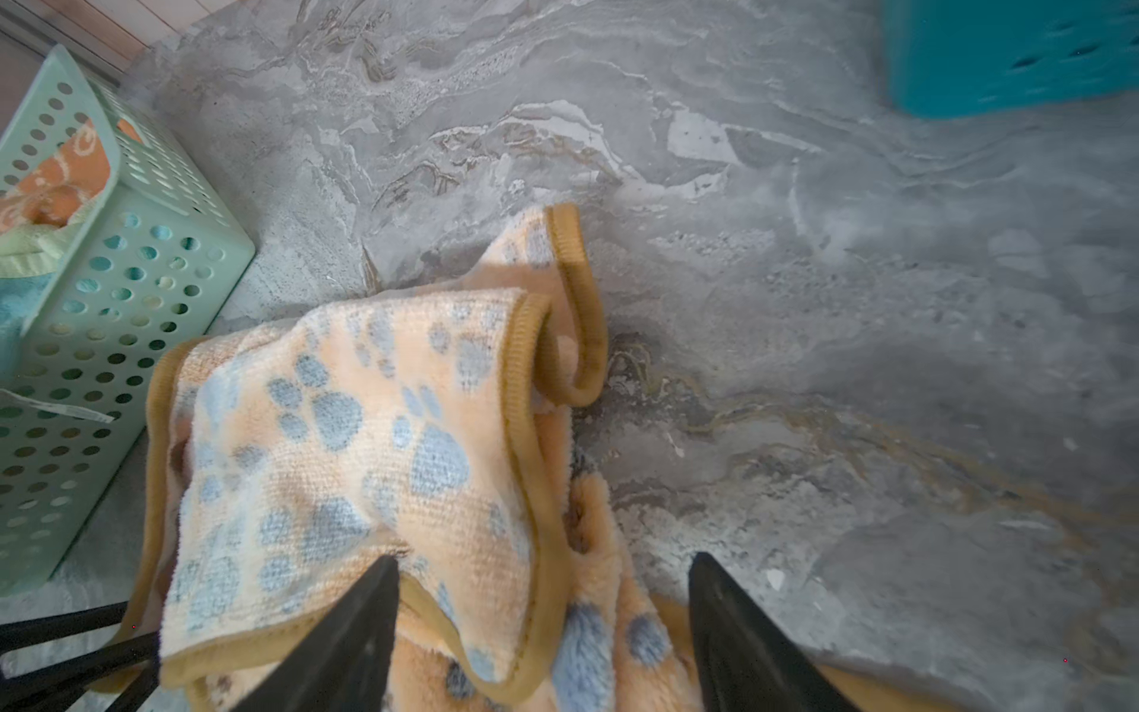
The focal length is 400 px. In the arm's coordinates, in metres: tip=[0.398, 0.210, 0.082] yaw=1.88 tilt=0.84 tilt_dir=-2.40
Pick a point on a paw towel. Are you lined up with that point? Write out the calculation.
Paw towel: pixel (353, 434)
Where the gripper would land, going straight down: (577, 554)
Error right in the image ≈ -0.096 m
Error up in the image ≈ 0.036 m
Image right, in the arm's axes = (cos(yaw), sin(yaw)) = (cos(1.88), sin(1.88)) = (-0.304, 0.953)
Image up, in the arm's axes = (-sin(yaw), cos(yaw)) = (-0.953, -0.304)
Move = error right * image right + error up * image up = -0.096 * (-0.304, 0.953) + 0.036 * (-0.953, -0.304) = (-0.005, -0.102) m
Target = tip + move = (0.398, 0.210) + (-0.005, -0.102) = (0.393, 0.108) m
Distance to move = sqrt((-0.005)^2 + (-0.102)^2) = 0.102 m
Lined up (within 0.02 m)? 0.102 >= 0.02, so no
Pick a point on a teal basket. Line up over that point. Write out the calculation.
Teal basket: pixel (152, 268)
Where the gripper would land, going straight down: (577, 554)
Error right in the image ≈ -0.269 m
Error up in the image ≈ 0.136 m
Image right, in the arm's axes = (cos(yaw), sin(yaw)) = (cos(1.88), sin(1.88)) = (-0.304, 0.953)
Image up, in the arm's axes = (-sin(yaw), cos(yaw)) = (-0.953, -0.304)
Move = error right * image right + error up * image up = -0.269 * (-0.304, 0.953) + 0.136 * (-0.953, -0.304) = (-0.048, -0.298) m
Target = tip + move = (0.398, 0.210) + (-0.048, -0.298) = (0.350, -0.088) m
Distance to move = sqrt((-0.048)^2 + (-0.298)^2) = 0.302 m
Lined up to begin with (within 0.02 m)? 0.302 >= 0.02, so no
